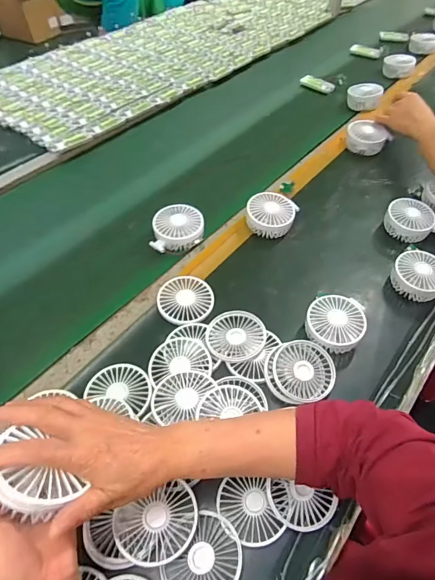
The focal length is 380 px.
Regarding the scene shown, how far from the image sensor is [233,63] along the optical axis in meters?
1.132

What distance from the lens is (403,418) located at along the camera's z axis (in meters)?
0.366

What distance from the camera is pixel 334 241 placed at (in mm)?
692

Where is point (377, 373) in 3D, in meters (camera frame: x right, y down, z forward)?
(0.240, 0.126, 0.547)

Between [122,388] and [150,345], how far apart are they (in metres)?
0.073

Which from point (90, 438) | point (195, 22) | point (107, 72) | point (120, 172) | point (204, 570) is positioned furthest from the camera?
point (195, 22)

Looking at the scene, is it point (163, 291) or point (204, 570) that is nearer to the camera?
point (204, 570)

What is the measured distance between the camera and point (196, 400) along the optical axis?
49.1cm

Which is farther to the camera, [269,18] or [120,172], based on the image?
[269,18]

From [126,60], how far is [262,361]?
100.5 cm

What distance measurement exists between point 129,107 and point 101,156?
0.235 m

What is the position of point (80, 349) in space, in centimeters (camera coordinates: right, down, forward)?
(-19.9, 8.9, 58.5)

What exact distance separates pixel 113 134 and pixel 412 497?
0.899 meters

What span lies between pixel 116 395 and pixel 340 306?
345 millimetres

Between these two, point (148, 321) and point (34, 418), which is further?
point (148, 321)

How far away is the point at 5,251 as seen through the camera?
0.698 m

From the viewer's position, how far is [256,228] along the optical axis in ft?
2.282

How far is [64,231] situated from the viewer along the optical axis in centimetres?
73.0

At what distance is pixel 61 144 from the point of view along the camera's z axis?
892 millimetres

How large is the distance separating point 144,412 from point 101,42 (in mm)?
1181

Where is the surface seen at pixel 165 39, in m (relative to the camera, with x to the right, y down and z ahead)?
(-0.154, -0.768, 1.225)

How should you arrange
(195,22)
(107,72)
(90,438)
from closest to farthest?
(90,438)
(107,72)
(195,22)

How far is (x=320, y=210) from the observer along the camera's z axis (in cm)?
74.0
